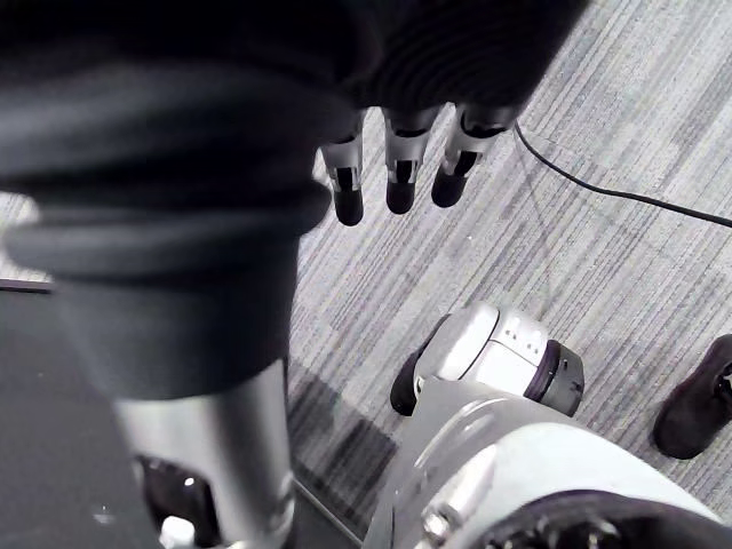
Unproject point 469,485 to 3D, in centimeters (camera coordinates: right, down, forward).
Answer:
(2.9, 5.0, 8.6)

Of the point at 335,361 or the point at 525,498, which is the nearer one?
the point at 525,498

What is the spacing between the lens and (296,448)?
638mm

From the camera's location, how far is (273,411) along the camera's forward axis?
0.237 ft

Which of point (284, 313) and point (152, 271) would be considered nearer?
point (152, 271)

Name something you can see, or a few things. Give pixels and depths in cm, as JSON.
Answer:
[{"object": "floor", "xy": [642, 275], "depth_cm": 49.2}]

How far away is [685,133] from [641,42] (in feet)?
0.494

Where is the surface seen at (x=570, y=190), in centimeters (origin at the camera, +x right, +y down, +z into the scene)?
(32.3, -14.4, 51.9)

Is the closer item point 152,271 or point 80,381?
point 152,271

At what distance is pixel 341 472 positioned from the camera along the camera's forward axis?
606 millimetres

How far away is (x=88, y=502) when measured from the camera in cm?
25.2

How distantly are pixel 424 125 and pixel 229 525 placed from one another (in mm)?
125

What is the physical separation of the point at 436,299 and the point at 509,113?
18.80 inches

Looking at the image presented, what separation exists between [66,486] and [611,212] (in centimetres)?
69.1

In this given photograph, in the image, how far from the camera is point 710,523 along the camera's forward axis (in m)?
0.071

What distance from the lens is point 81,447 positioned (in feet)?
0.951

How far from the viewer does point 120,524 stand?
25.1 cm

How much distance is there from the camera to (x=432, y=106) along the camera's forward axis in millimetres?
82
